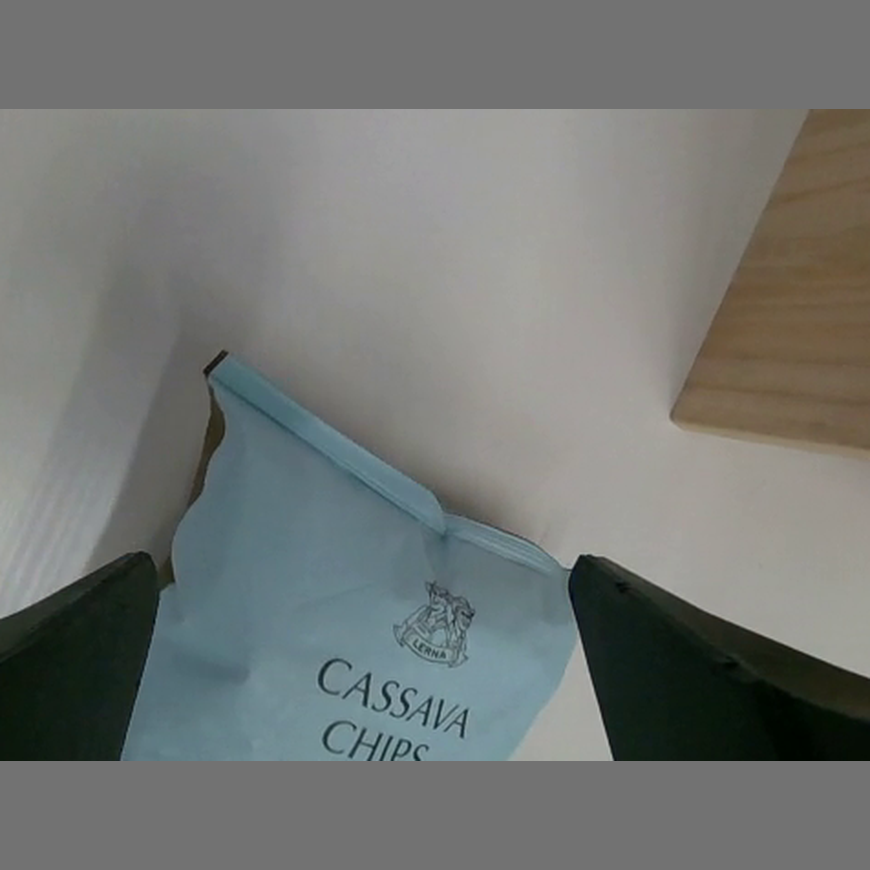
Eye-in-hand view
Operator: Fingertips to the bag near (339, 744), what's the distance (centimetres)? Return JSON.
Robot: {"answer_cm": 9.7}
